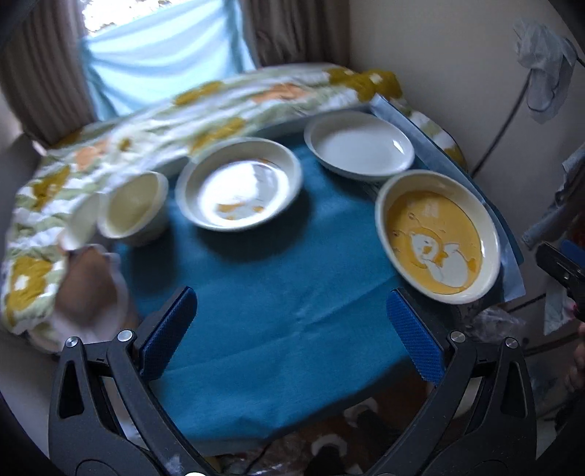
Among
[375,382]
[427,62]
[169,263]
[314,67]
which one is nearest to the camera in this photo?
[375,382]

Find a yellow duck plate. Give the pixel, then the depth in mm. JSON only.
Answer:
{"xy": [437, 236], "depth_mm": 263}

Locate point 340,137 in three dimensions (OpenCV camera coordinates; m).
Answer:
(0.089, -0.161, 0.390)

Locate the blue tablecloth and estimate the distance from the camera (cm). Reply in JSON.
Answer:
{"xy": [278, 292], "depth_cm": 24.6}

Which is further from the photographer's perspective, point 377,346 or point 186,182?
point 186,182

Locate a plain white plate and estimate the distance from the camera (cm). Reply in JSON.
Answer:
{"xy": [360, 144], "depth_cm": 38.2}

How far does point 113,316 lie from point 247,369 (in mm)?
199

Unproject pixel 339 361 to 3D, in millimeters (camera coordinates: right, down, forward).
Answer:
(48, 141, 198)

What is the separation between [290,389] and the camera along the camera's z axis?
7.29 inches

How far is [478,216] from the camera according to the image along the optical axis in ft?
0.846

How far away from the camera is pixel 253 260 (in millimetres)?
269

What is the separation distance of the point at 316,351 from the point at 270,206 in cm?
19.4

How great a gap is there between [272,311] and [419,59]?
3.914 ft

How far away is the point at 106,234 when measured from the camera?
239mm

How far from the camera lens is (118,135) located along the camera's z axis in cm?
74.7

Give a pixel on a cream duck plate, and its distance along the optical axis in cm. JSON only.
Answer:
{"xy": [239, 183], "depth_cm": 33.7}

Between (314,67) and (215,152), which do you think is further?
(314,67)

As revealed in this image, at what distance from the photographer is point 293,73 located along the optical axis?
982 millimetres

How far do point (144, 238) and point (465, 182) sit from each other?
486 millimetres

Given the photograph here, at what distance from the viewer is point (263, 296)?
9.59 inches

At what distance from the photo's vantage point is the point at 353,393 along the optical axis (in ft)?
0.580

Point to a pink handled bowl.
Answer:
(91, 292)
